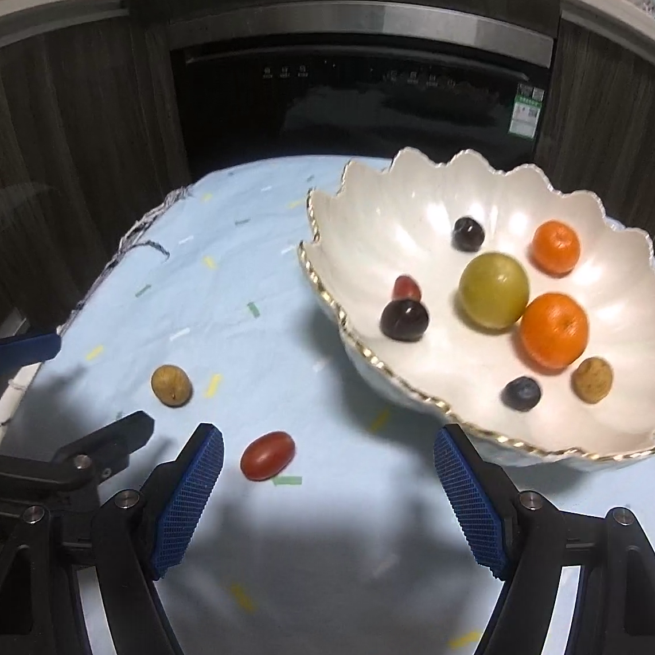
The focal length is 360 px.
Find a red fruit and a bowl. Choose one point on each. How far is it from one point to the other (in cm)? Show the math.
Red fruit: at (267, 455), depth ≈ 15.6 cm
Bowl: at (627, 429), depth ≈ 13.0 cm
Offset across the image ≈ 18.3 cm
Depth offset = 15.6 - 13.0 = 2.6 cm
Total distance = sqrt(offset across the image^2 + depth offset^2) = sqrt(18.3^2 + 2.6^2) = 18.5 cm
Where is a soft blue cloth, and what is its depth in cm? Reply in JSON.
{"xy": [219, 291], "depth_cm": 24.6}
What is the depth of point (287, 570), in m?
0.129
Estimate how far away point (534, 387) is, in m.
0.168
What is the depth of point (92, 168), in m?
0.382
